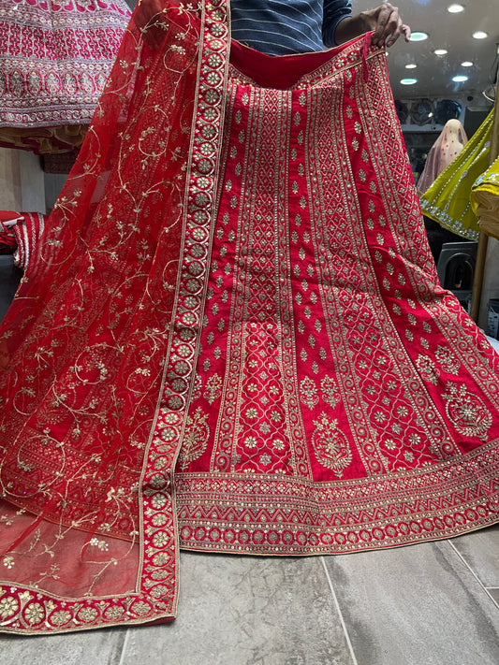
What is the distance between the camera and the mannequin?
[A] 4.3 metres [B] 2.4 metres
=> A
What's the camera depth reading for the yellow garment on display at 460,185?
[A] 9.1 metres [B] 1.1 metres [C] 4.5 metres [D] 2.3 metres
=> C
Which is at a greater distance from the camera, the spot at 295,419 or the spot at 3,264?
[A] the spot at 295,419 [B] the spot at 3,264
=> B
